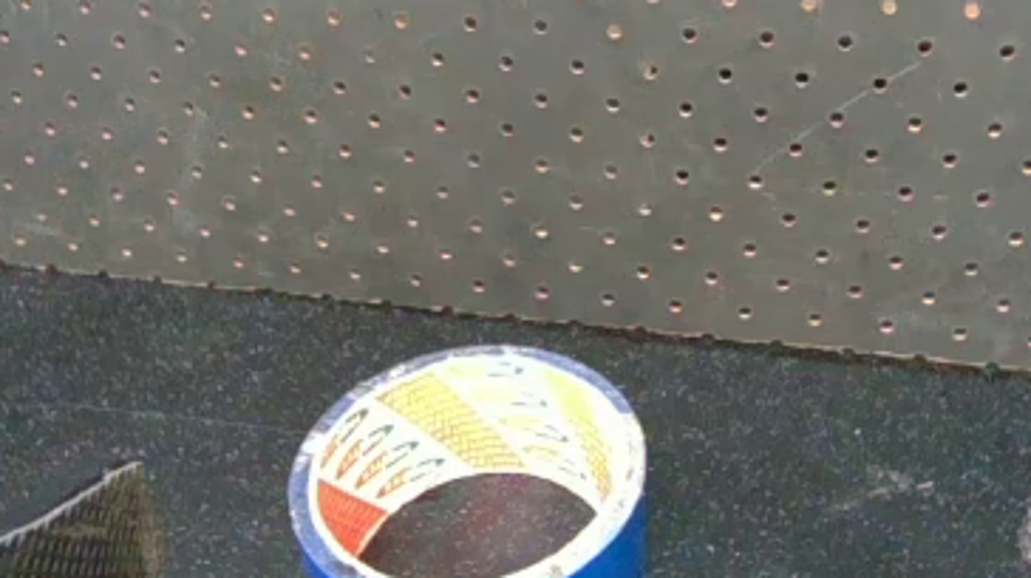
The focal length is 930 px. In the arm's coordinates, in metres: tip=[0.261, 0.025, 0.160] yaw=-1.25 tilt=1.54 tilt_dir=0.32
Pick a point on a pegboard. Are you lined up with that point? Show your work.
Pegboard: pixel (902, 18)
Where the gripper would land if it went straight down: below the image
Error right in the image ≈ 0.094 m
Error up in the image ≈ 0.215 m
Image right, in the arm's axes = (cos(yaw), sin(yaw)) = (cos(-1.25), sin(-1.25)) = (0.315, -0.949)
Image up, in the arm's axes = (-sin(yaw), cos(yaw)) = (0.949, 0.315)
Move = error right · image right + error up · image up = 0.094 · (0.315, -0.949) + 0.215 · (0.949, 0.315) = (0.234, -0.021) m
Goal = tip + move = (0.261, 0.025) + (0.234, -0.021) = (0.495, 0.004) m
Length of the move = √(0.234² + (-0.021)²) = 0.235 m
Lined up (within 0.02 m)? 0.235 ≥ 0.02, so no
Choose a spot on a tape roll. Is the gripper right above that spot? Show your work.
Tape roll: pixel (468, 505)
Where the gripper would land if it went straight down: below the image
Error right in the image ≈ -0.043 m
Error up in the image ≈ 0.129 m
Image right, in the arm's axes = (cos(yaw), sin(yaw)) = (cos(-1.25), sin(-1.25)) = (0.315, -0.949)
Image up, in the arm's axes = (-sin(yaw), cos(yaw)) = (0.949, 0.315)
Move = error right · image right + error up · image up = -0.043 · (0.315, -0.949) + 0.129 · (0.949, 0.315) = (0.109, 0.081) m
Goal = tip + move = (0.261, 0.025) + (0.109, 0.081) = (0.370, 0.106) m
Length of the move = √(0.109² + 0.081²) = 0.136 m
Lined up (within 0.02 m)? 0.136 ≥ 0.02, so no
